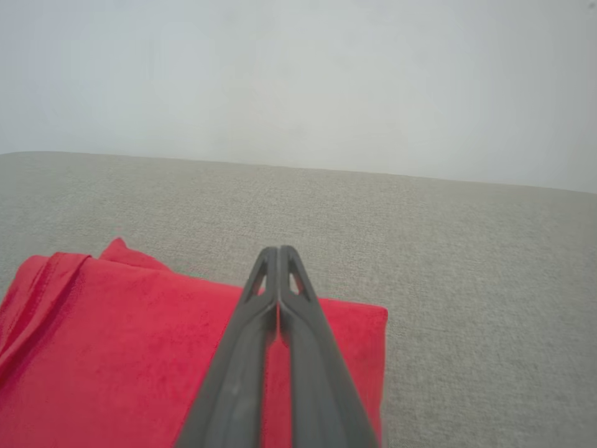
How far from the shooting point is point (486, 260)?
0.868 ft

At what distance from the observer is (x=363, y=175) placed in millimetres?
417

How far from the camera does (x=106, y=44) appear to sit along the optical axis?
543 mm

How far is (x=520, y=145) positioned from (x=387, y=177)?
0.276 metres

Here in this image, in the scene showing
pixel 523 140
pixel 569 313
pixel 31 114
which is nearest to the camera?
pixel 569 313

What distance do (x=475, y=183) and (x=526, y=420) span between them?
12.03 inches

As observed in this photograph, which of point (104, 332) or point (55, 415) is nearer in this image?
point (55, 415)

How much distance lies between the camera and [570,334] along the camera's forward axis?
20.5 cm

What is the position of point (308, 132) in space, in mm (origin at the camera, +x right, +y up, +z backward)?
(17, 164, -569)

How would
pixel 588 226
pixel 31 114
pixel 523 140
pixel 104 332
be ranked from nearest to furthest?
pixel 104 332 < pixel 588 226 < pixel 523 140 < pixel 31 114

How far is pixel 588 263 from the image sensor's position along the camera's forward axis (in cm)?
26.6

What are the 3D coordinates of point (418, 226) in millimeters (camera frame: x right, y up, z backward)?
(118, -3, -305)

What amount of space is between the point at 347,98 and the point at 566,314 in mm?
429

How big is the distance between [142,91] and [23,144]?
36.0 cm

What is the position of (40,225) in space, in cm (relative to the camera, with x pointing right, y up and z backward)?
(-26.1, -0.1, -29.8)

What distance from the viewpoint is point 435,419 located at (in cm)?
16.2

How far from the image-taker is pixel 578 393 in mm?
172

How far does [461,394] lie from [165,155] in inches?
25.41

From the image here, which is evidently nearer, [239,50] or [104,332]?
[104,332]

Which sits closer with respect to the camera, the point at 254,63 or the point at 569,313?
the point at 569,313

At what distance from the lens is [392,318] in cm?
21.2

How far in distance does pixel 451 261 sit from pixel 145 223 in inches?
11.34

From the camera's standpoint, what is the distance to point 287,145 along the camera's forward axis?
23.16 inches
